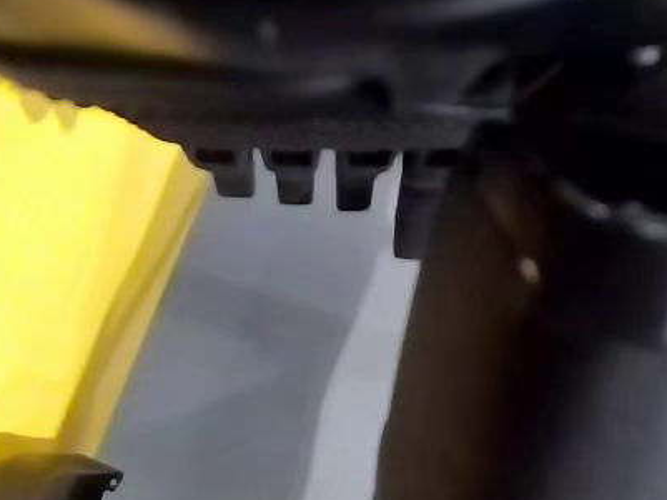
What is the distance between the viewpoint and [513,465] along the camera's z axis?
0.155 feet

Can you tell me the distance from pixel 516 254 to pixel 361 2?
0.027m

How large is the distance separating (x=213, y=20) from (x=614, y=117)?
0.040 metres

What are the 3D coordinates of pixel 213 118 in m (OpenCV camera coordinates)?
(-0.016, -0.017, 0.065)

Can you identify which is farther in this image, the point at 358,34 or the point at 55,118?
the point at 55,118

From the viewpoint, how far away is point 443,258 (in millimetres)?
57

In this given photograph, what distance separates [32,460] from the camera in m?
0.276

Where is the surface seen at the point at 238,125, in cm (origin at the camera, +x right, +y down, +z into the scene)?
(-1.3, -1.7, 6.9)

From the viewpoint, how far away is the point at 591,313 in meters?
0.043

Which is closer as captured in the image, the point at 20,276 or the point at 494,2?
the point at 494,2

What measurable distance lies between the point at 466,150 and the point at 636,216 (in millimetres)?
19

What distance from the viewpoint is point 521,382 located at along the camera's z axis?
1.80 inches

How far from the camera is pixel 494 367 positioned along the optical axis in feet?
0.157

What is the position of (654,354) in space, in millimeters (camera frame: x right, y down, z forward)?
(26, 9, 42)

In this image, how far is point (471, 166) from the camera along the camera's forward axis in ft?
0.175

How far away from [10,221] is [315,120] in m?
0.203

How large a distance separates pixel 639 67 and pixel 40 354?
1.089ft

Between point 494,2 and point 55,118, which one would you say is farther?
point 55,118

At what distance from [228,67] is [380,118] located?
20mm

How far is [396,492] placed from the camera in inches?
2.48

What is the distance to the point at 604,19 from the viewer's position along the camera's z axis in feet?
0.154
